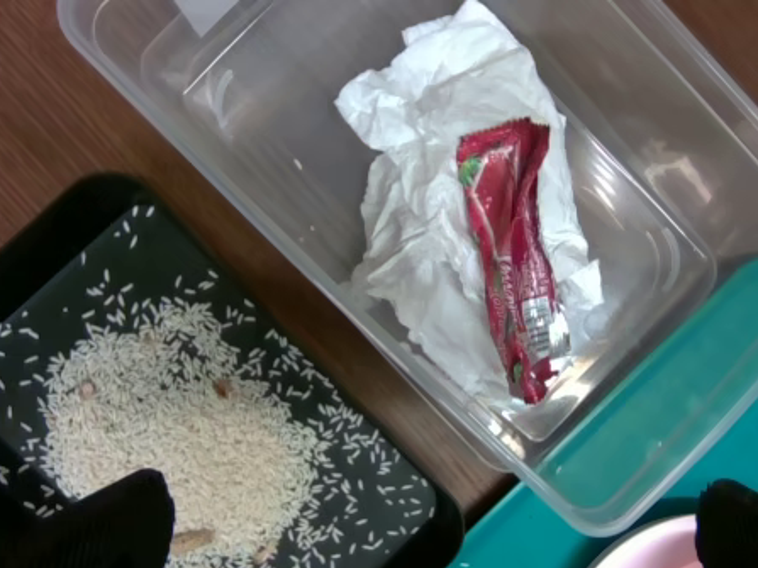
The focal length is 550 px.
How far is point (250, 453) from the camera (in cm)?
31.2
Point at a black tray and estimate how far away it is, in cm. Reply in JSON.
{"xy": [19, 321], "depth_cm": 29.8}
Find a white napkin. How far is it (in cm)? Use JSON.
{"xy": [460, 85], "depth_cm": 28.9}
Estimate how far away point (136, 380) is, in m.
0.305
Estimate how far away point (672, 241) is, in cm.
33.8
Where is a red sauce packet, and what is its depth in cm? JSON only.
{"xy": [501, 151], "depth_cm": 27.3}
